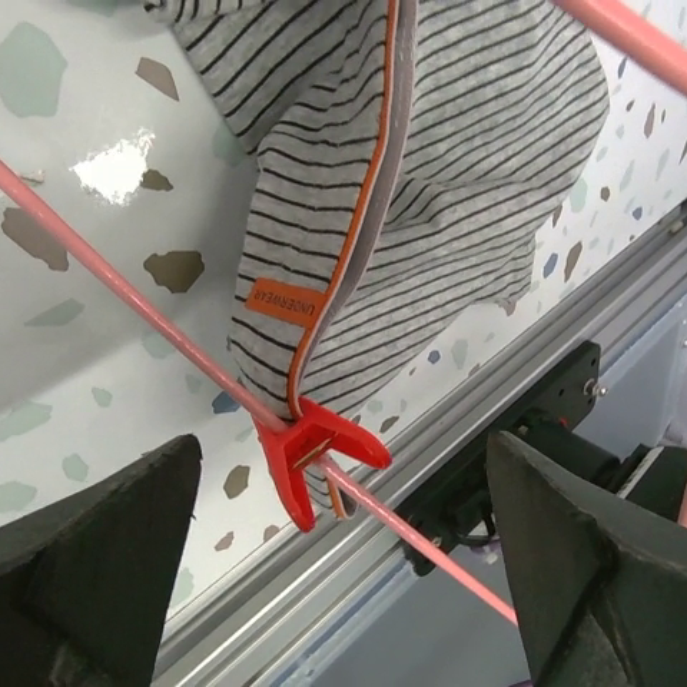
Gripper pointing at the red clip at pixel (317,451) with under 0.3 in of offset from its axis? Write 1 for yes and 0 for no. 0
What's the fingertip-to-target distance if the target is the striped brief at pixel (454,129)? Around 133 mm to the striped brief at pixel (454,129).
